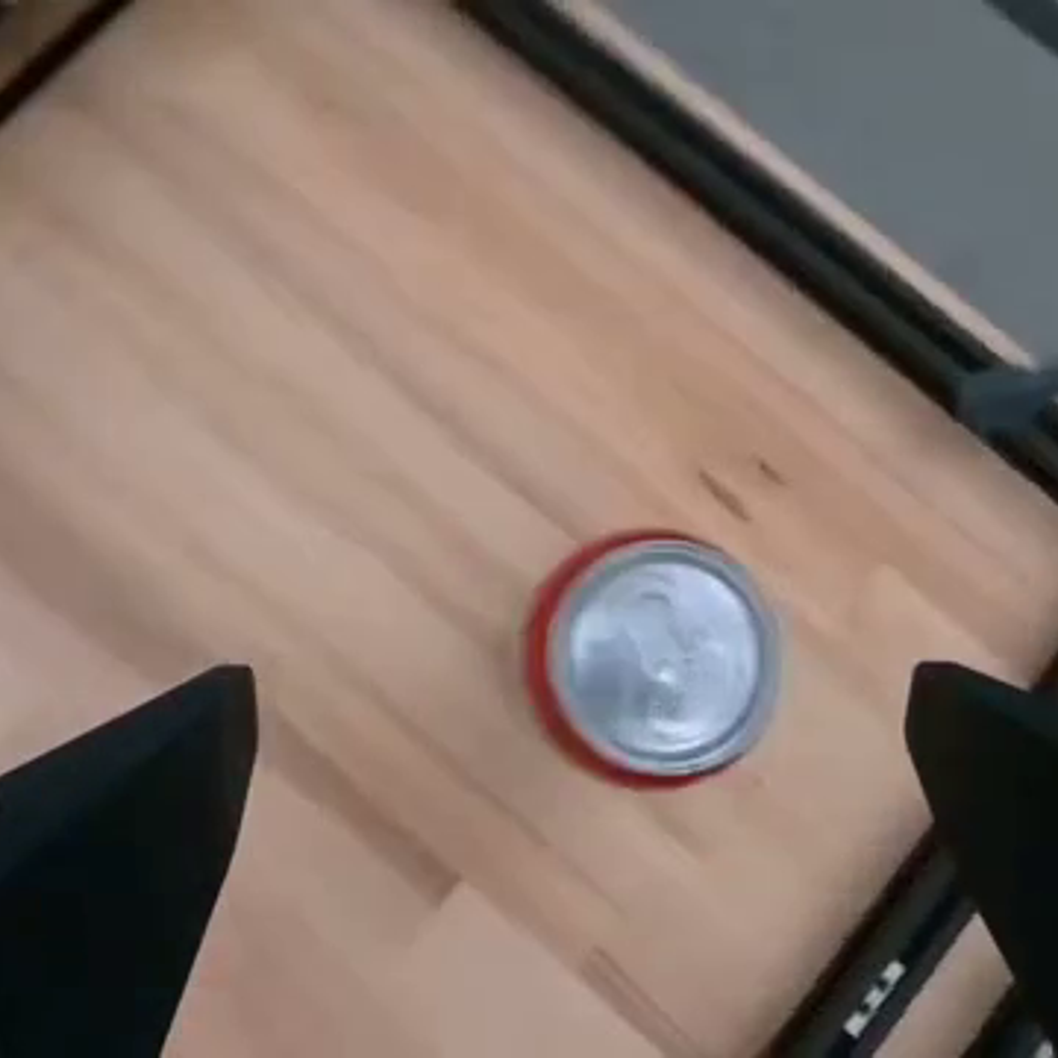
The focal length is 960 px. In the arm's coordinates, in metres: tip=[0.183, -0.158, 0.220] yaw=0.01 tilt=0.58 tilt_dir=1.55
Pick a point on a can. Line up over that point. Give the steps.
Can: pixel (650, 630)
Where the gripper would land: (520, 728)
Gap right in the image ≈ 0.026 m
Gap up in the image ≈ 0.022 m
Image right, in the arm's axes = (cos(yaw), sin(yaw)) = (cos(0.01), sin(0.01)) = (1.000, 0.010)
Image up, in the arm's axes = (-sin(yaw), cos(yaw)) = (-0.010, 1.000)
Move = gap right · image right + gap up · image up = 0.026 · (1.000, 0.010) + 0.022 · (-0.010, 1.000) = (0.026, 0.022) m
Goal = tip + move = (0.183, -0.158) + (0.026, 0.022) = (0.209, -0.136) m
Distance to move = √(0.026² + 0.022²) = 0.034 m
Lined up before the move (within 0.02 m)? 0.034 ≥ 0.02, so no
